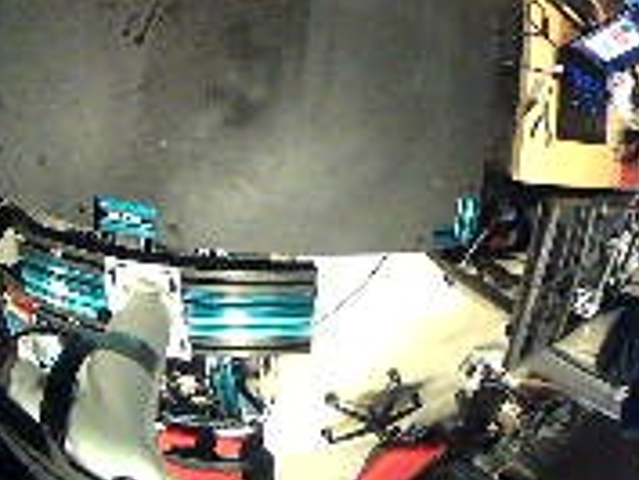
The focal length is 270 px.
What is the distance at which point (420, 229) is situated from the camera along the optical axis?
44.5cm

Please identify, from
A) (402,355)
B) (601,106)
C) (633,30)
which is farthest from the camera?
(402,355)

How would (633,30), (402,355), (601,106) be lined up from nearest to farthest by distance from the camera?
(633,30)
(601,106)
(402,355)

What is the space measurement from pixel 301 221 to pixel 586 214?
0.729 m

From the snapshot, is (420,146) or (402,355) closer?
(420,146)

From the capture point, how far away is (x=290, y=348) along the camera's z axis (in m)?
0.588

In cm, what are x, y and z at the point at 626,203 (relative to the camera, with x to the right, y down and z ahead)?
(106.3, 0.0, 60.6)

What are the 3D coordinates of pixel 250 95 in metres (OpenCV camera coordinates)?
(-0.096, -0.174, 0.320)

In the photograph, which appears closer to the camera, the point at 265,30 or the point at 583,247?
the point at 265,30

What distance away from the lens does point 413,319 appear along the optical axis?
1689 mm

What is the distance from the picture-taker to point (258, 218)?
1.246ft

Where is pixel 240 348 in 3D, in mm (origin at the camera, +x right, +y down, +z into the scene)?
(-159, 220, 567)

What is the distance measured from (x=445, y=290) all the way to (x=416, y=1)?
5.509ft

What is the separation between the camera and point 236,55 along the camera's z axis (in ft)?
0.973

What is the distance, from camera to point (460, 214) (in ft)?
1.519

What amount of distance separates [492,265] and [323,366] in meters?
1.094

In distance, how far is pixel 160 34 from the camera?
0.883 feet

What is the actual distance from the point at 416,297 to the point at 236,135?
5.038 ft

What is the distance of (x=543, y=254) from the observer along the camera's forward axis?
49.5 cm

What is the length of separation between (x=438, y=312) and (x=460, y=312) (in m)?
0.207

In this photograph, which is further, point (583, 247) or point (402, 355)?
point (402, 355)

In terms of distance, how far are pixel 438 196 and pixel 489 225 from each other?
43.56 inches

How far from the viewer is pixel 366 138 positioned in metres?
0.370
